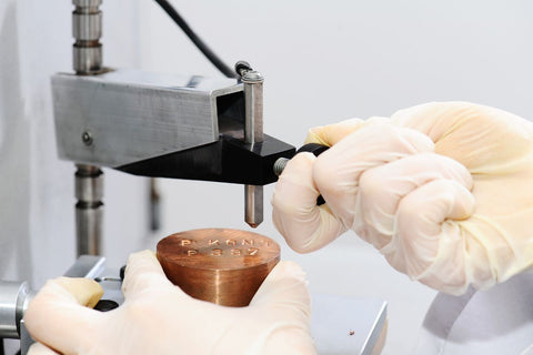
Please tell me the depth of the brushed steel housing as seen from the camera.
0.69 meters.
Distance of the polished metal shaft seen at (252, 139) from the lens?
0.62 meters.
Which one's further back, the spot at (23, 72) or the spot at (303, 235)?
The spot at (23, 72).
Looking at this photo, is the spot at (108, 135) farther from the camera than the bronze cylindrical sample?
Yes.
